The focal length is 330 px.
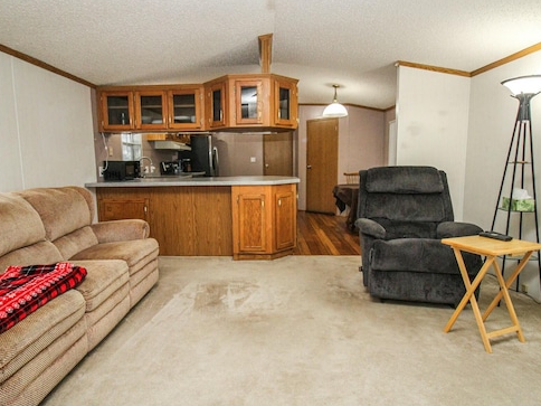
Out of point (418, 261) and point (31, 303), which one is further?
point (418, 261)

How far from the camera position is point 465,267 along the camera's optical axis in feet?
7.64

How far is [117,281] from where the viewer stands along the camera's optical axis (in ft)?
6.99

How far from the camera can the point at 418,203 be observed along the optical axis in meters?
2.99

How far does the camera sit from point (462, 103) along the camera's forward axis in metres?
3.52

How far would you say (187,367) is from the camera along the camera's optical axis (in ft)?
5.86

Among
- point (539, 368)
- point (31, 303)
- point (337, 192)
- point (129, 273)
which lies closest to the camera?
point (31, 303)

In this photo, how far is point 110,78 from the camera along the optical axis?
12.2ft

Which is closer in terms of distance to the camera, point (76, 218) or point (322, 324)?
point (322, 324)

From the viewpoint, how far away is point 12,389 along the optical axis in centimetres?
127

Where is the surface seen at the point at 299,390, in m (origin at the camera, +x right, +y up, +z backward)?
(0.13, -0.92, -1.62)

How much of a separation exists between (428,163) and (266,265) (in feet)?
6.73

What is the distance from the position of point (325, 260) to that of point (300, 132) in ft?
12.7

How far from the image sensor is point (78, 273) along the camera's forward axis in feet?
6.05

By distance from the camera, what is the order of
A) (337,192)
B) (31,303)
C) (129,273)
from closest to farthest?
(31,303) < (129,273) < (337,192)

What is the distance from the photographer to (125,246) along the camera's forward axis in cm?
261

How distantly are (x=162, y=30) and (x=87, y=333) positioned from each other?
238 cm

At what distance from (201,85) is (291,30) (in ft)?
5.05

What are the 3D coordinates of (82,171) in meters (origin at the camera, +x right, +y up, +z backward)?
(-2.21, 0.37, -3.70)

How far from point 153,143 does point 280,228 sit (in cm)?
277

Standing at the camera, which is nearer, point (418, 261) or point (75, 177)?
point (418, 261)

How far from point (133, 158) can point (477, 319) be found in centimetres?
467

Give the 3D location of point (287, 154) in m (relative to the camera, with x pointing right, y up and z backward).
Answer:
(0.34, 1.00, -6.79)
